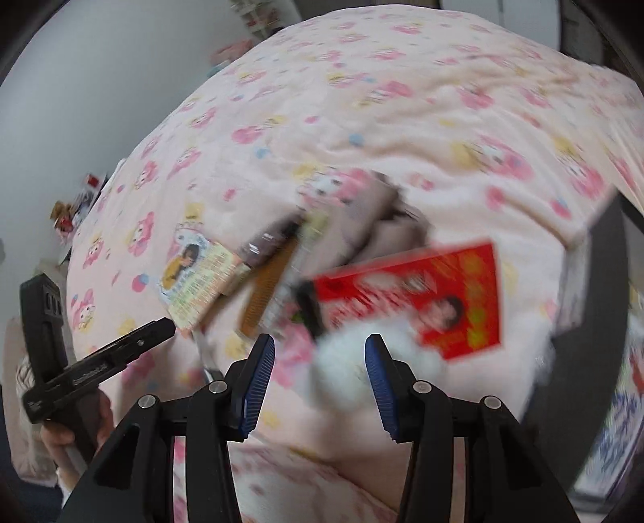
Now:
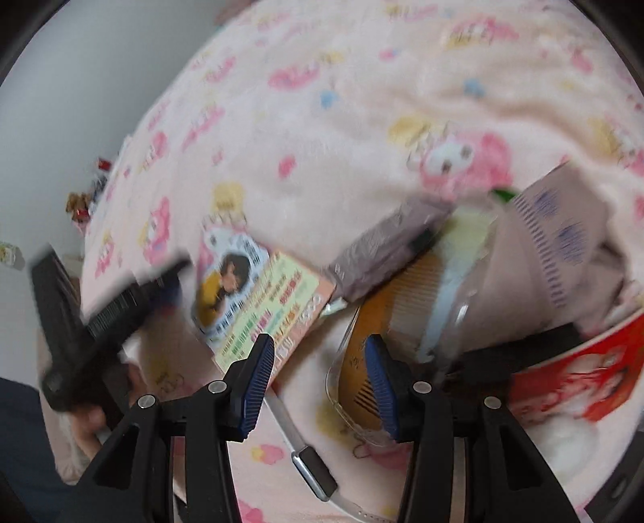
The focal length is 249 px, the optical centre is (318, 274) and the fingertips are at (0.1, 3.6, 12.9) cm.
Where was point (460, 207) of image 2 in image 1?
[314, 210]
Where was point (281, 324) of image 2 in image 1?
[210, 281]
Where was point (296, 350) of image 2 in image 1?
[218, 297]
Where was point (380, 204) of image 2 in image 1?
[275, 215]
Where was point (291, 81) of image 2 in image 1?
[245, 136]
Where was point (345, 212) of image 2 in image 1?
[256, 219]
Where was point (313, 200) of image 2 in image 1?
[240, 213]
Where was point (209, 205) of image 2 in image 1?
[181, 216]
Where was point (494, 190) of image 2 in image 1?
[340, 199]
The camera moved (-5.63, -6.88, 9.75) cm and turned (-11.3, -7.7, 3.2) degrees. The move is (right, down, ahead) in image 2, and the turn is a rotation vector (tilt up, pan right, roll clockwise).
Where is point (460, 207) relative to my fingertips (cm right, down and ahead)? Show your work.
Match in image 1: (314, 210)
Lens distortion: too large to triangulate
Estimated depth ≈ 11.4 cm
Right of the camera ≈ 7.5 cm
Down from the camera ≈ -3.6 cm
From the fingertips = (right, down, depth) - fingertips = (7.5, -3.6, 11.4) - (0.1, 3.6, 12.9) = (7.4, -7.2, -1.5) cm
Between the fingers? no
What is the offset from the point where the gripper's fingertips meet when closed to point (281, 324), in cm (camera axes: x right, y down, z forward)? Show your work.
Match in image 1: (210, 281)
Lens distortion: small
With the camera's turn undone = (210, 281) rotated by (11.3, 7.7, -3.2) degrees = (246, 237)
Shift in y = 237 - 324 = -87 px
Pixels from centre = 237 - 274 = -37 px
Depth = (focal length * move down - pixels from centre * move ahead) / shift = (249 * (-6.88) - (-37) * 9.75) / (-87) = (-1713.12 - (-360.75)) / (-87) = -1352.37 / (-87) = 15.5 cm
Right of the camera = (x - centre x) * depth / focal length = (281 - 318) * 15.5 / 249 = -2.3 cm
Down from the camera = (y - centre y) * depth / focal length = (324 - 274) * 15.5 / 249 = 3.1 cm
From the fingertips = (right, down, depth) - fingertips = (-2.3, 3.1, 15.5) - (0.1, 3.6, 12.9) = (-2.4, -0.5, 2.6) cm
Between the fingers? no
